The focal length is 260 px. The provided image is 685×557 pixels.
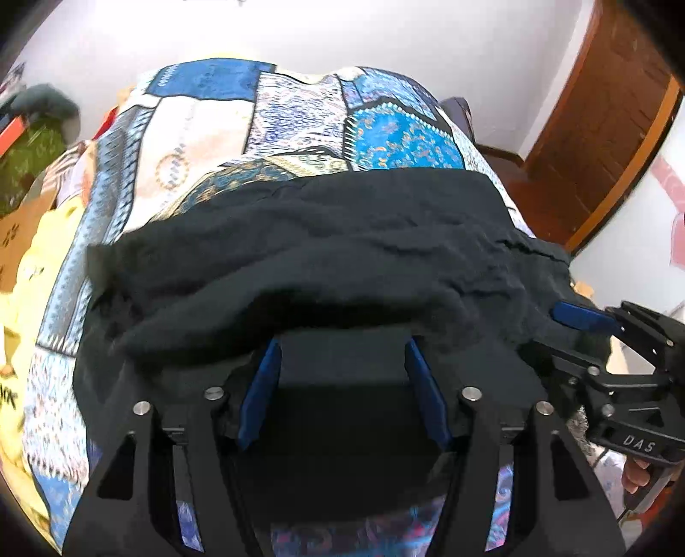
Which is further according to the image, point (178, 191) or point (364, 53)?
point (364, 53)

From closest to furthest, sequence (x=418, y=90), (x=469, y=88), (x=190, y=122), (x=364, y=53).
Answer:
(x=190, y=122) < (x=418, y=90) < (x=364, y=53) < (x=469, y=88)

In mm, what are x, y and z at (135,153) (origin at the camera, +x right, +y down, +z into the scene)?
(-293, -173, 253)

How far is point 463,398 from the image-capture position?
71 mm

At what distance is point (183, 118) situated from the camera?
284 millimetres

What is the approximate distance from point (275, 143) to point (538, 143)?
2.02m

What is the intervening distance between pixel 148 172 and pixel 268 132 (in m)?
0.19

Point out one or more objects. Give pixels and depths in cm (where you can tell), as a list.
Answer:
- black garment (326, 240)
- patterned blue bedspread (300, 116): 37.2 cm

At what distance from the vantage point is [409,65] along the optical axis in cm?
97.1

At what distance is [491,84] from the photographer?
3.485 feet

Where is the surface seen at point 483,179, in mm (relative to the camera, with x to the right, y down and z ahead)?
(127, -87, 202)

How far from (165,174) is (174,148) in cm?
4.0

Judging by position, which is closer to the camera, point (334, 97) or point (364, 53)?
point (334, 97)

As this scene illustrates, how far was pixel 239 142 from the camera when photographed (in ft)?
1.09

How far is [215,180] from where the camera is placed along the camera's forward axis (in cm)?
23.0

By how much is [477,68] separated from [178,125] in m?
1.53

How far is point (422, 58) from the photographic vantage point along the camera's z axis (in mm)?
933

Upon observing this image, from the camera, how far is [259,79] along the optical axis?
0.37 meters
